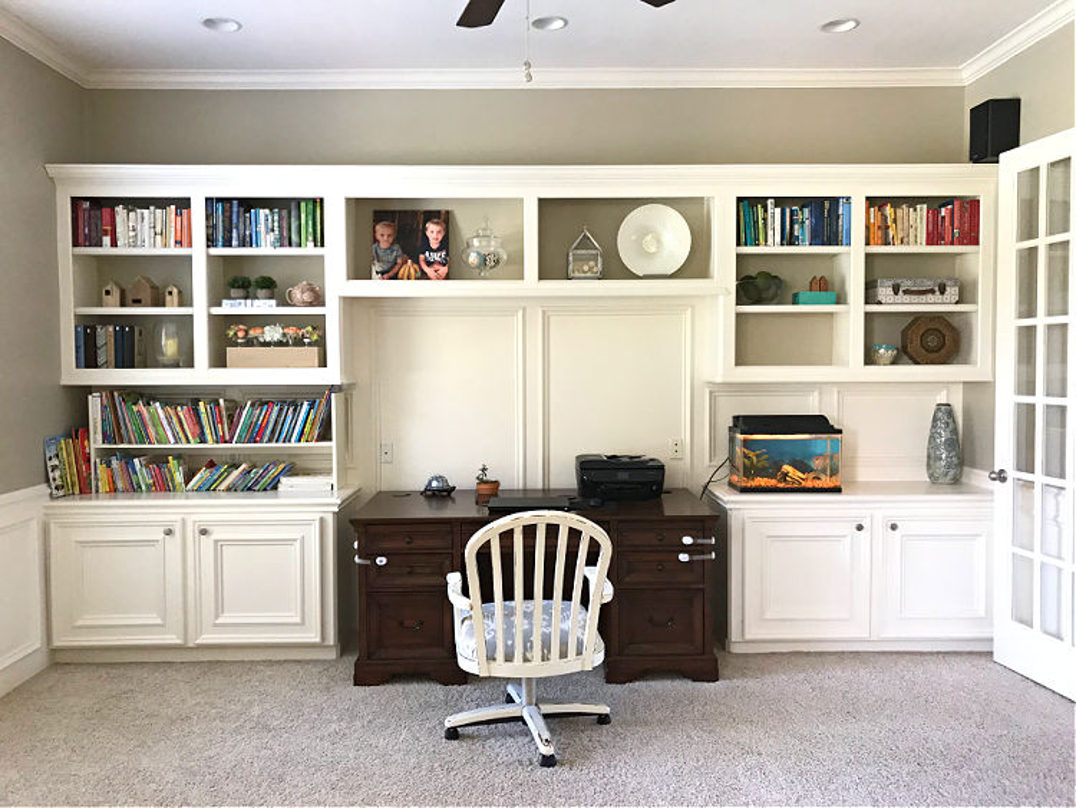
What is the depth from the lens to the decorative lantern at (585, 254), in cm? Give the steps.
Edges: (586, 228), (586, 279)
Physical span across the view ~ 24.7 cm
Span in pixels = 279 - 228 = 51 px
Focal length ~ 850 px
Depth = focal length * physical span / span in pixels = 850 * 24.7 / 51 = 411.7 cm
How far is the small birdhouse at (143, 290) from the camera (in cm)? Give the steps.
Edges: (125, 291), (160, 291)
Physical span across the view ~ 16.6 cm
Span in pixels = 160 - 125 = 35 px
Depth = focal length * physical span / span in pixels = 850 * 16.6 / 35 = 403.1 cm
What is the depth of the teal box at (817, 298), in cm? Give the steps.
Edges: (791, 298), (837, 298)
Physical span across the view ~ 21.5 cm
Span in pixels = 837 - 791 = 46 px
Depth = focal length * physical span / span in pixels = 850 * 21.5 / 46 = 397.3 cm
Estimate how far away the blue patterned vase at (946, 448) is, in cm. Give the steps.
Edges: (944, 402), (944, 484)
Physical span across the view ~ 40.1 cm
Span in pixels = 484 - 402 = 82 px
Depth = focal length * physical span / span in pixels = 850 * 40.1 / 82 = 415.7 cm
